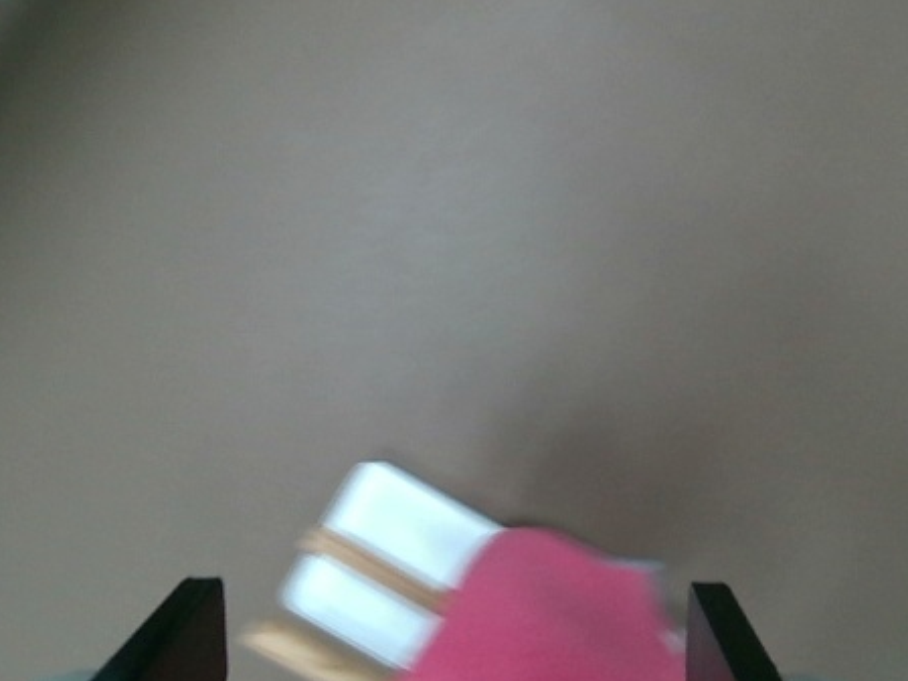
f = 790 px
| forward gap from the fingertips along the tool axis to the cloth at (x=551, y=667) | 8.2in. |
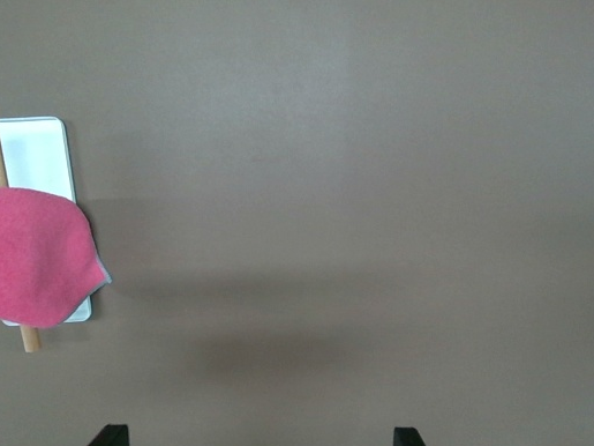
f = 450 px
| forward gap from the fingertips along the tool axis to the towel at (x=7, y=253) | 10.4in. |
